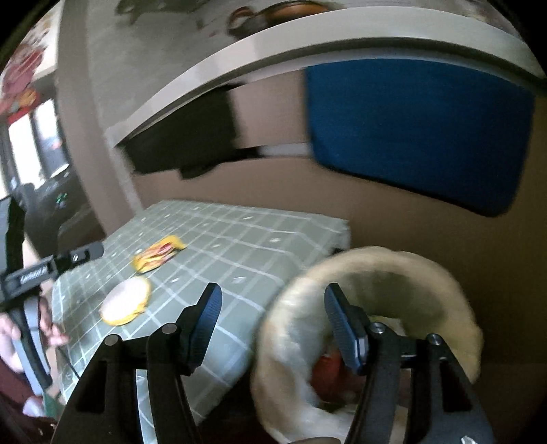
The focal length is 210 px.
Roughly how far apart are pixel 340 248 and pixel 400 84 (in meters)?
0.29

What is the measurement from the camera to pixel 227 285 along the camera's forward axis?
0.28 m

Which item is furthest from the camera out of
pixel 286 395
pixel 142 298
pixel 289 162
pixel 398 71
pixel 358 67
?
pixel 289 162

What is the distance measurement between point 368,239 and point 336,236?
0.07 metres

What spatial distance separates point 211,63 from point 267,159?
22.8 cm

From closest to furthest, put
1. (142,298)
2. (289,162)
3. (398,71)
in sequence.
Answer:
(398,71) < (142,298) < (289,162)

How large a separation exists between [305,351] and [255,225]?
25.7 cm

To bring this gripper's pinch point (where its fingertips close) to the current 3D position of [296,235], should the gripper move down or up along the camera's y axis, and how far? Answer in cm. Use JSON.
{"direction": "up", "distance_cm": 3.0}

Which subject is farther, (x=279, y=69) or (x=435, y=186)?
(x=279, y=69)

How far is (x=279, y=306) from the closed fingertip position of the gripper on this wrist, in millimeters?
93

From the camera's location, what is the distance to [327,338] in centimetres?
24.3

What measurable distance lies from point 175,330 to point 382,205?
33.6cm

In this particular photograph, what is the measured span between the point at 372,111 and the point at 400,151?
0.227ft

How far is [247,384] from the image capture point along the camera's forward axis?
19.3cm

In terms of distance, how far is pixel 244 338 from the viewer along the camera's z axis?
0.21 m

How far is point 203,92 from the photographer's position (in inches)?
14.76

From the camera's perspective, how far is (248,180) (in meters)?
0.45

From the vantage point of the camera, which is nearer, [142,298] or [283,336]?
[283,336]

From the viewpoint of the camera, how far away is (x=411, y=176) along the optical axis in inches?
9.92

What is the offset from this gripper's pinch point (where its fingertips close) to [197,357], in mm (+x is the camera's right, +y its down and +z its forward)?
(-31, 14, -60)

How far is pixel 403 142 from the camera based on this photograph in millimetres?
232

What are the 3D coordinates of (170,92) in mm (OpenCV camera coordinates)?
(-242, -331, 375)

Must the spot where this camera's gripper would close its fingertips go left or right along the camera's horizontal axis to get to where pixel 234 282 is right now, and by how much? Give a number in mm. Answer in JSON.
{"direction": "left", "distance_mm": 54}

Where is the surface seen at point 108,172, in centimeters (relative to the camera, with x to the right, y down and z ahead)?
(-77.4, -27.7, 74.0)

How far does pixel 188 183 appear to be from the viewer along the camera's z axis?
575mm

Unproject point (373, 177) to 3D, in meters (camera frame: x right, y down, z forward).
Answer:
(0.156, -0.083, 0.291)

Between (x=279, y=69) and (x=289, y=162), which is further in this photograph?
(x=289, y=162)
